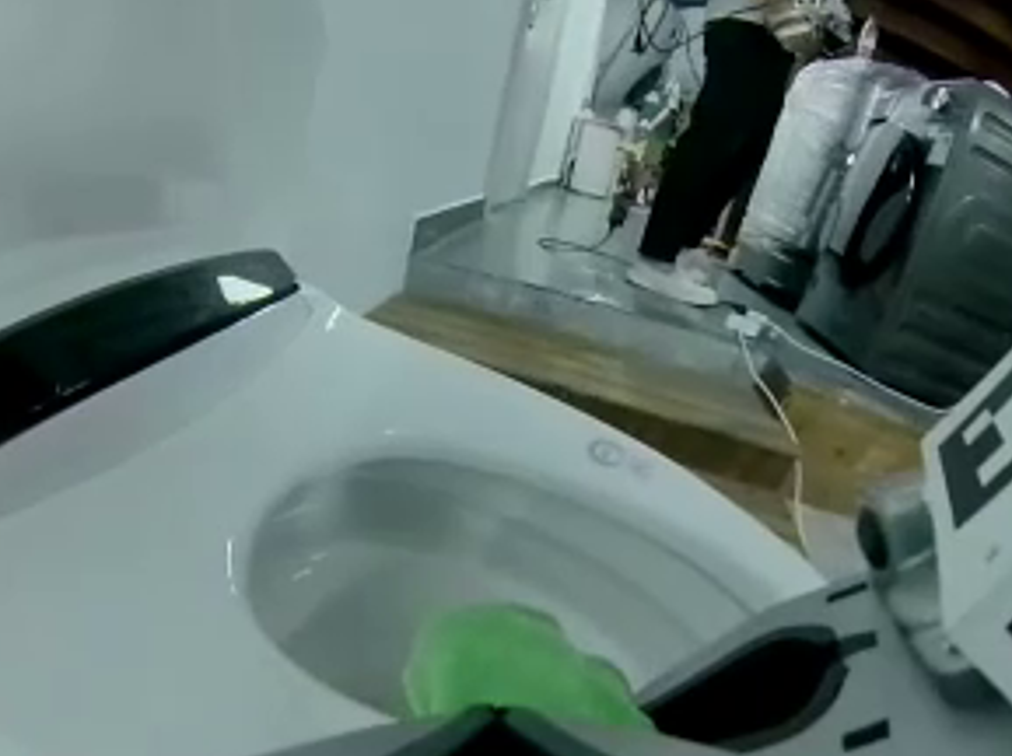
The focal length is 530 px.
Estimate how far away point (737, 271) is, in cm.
231.0
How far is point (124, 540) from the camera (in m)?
0.198
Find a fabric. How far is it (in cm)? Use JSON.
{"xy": [719, 148], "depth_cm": 129.8}
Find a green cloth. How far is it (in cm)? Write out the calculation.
Location: (470, 652)
Endpoints: (412, 657), (618, 670)
Apparent span = √((618 − 412)² + (670 − 657)²) = 206 px
Physical span ≈ 6.2 cm
Distance from the camera = focal length × physical span ÷ apparent span = 530 × 6.2 ÷ 206 = 16.0 cm
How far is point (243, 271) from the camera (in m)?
0.328
